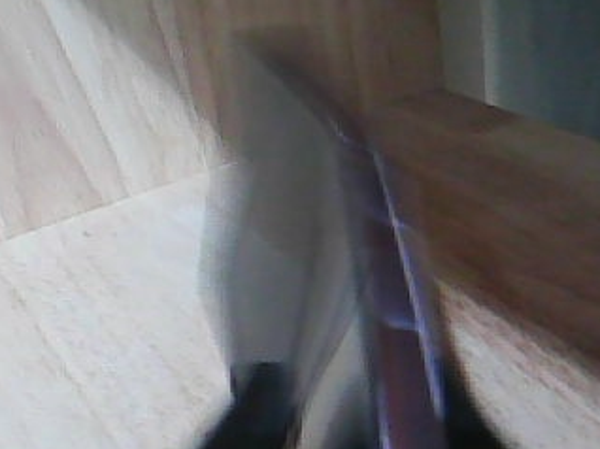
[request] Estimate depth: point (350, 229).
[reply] Roughly 10.3 centimeters
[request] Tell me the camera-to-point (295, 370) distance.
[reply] Roughly 11.3 centimeters
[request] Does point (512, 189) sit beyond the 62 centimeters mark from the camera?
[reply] No
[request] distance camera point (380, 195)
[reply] Roughly 10.9 centimeters
